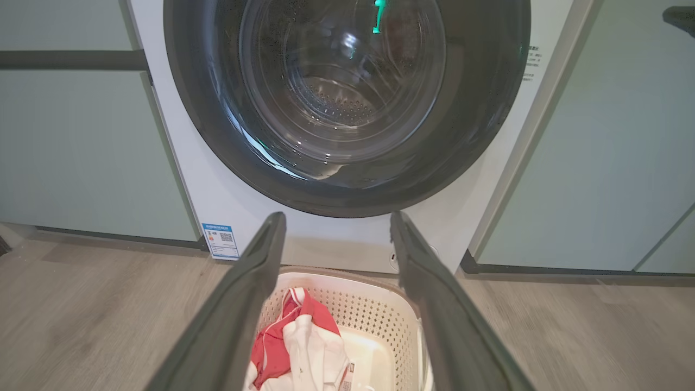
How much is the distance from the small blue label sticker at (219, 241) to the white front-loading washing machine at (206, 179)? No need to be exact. Looks like 7 inches.
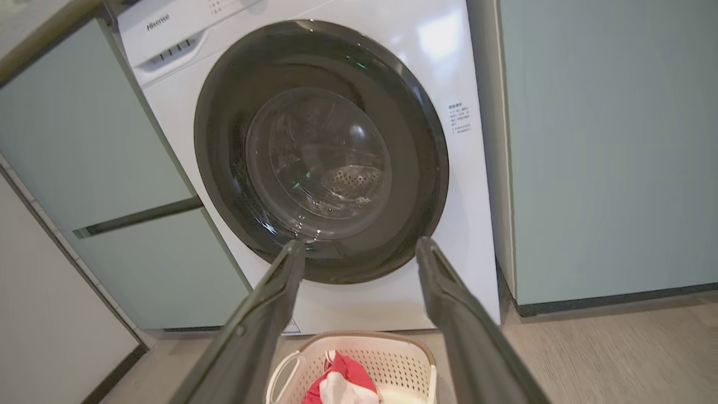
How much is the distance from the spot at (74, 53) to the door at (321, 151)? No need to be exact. Looks like 20 inches.
